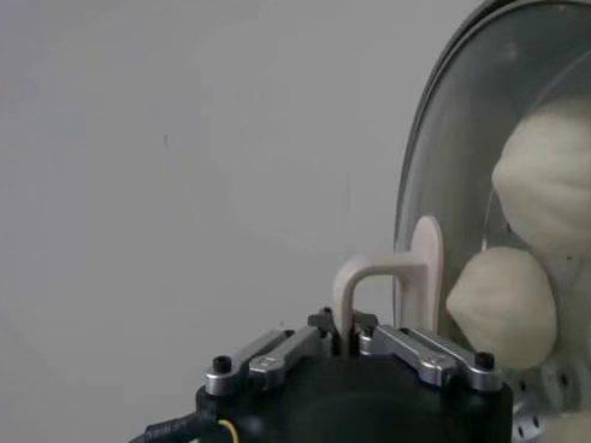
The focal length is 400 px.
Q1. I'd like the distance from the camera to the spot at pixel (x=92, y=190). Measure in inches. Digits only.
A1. 19.4

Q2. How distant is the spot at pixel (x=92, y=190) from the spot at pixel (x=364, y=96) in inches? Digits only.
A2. 13.7

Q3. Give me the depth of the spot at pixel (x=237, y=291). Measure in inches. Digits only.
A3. 19.5

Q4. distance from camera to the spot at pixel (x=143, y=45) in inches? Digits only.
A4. 18.8

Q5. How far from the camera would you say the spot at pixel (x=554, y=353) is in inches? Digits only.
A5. 8.7

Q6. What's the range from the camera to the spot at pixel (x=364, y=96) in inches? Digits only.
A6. 18.8

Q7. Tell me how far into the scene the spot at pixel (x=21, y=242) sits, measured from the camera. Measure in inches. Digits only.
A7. 19.7

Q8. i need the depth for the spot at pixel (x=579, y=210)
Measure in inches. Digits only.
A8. 6.4

